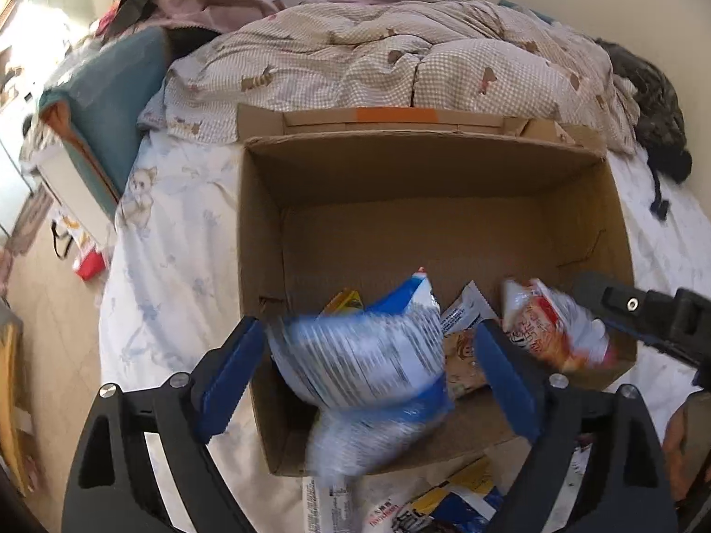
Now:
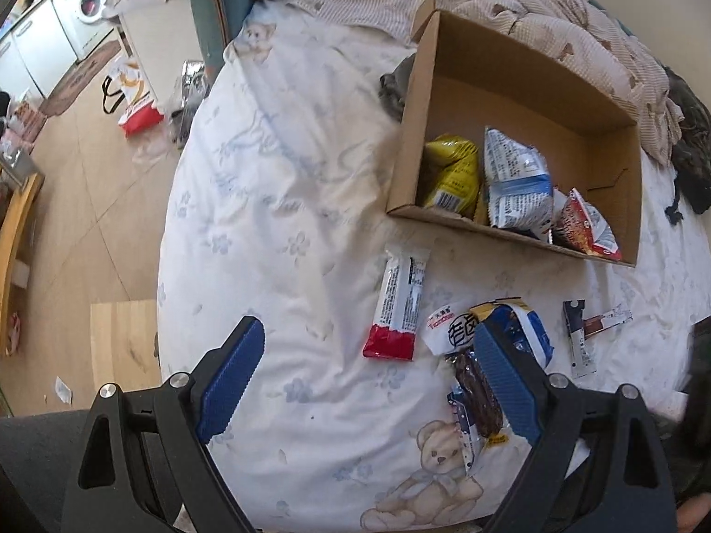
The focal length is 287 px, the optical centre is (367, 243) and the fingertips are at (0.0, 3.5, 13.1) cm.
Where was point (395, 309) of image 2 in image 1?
[322, 521]
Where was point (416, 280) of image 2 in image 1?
[339, 490]
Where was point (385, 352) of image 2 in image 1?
out of view
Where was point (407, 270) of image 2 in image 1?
[324, 483]
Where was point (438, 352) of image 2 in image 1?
out of view
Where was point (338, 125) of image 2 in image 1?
[220, 304]
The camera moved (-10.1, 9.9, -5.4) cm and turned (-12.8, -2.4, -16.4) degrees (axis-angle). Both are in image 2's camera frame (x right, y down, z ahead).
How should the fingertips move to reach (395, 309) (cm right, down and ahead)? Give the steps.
Match in image 1: (322, 521)
Lens distortion: too large to triangulate
Depth by eye ≈ 22.7 cm
Right of the camera ≈ 2.2 cm
Down from the camera ≈ 5.4 cm
Offset = (right, down, depth) - fingertips = (2.2, 5.4, 22.7) - (0.0, 3.5, 13.1) = (2.2, 1.9, 9.6) cm
Is that point where the fingertips would close? no
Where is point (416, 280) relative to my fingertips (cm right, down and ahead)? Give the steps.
Match in image 1: (339, 490)
Lens distortion: too large to triangulate
Depth by eye ≈ 24.2 cm
Right of the camera = (x - centre x) × depth / focal length = (416 - 367) × 24.2 / 287 = 4.1 cm
Down from the camera = (y - centre y) × depth / focal length = (280 - 243) × 24.2 / 287 = 3.1 cm
Offset = (right, down, depth) - fingertips = (4.1, 3.1, 24.2) - (0.0, 3.5, 13.1) = (4.1, -0.4, 11.1) cm
Is that point where the fingertips would close? no
